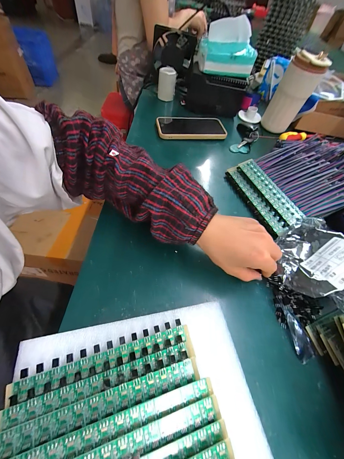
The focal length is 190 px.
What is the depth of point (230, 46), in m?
0.409
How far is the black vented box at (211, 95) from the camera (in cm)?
51.2
